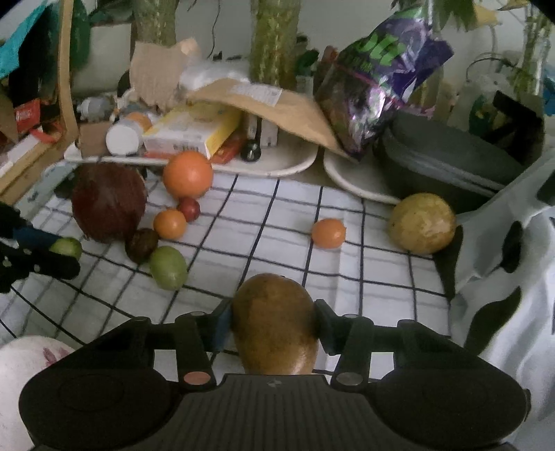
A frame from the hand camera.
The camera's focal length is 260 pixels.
The small red fruit at (189, 209) vs the dark brown fruit at (141, 245): is the first one nearer the camera? Answer yes or no.
No.
Which object lies further away from the lens, the green oval fruit at (169, 267) or the brown mango at (276, 321)?
The green oval fruit.
I'm wondering how far the brown mango at (276, 321) is from the dark brown fruit at (141, 245).
About 5.5 inches.
I'd like to know the distance between the yellow round fruit at (421, 223) and the green oval fruit at (169, 267).
About 8.0 inches.
how much farther is the surface at (158, 43) compared to the surface at (378, 162)
About 2.5 inches.
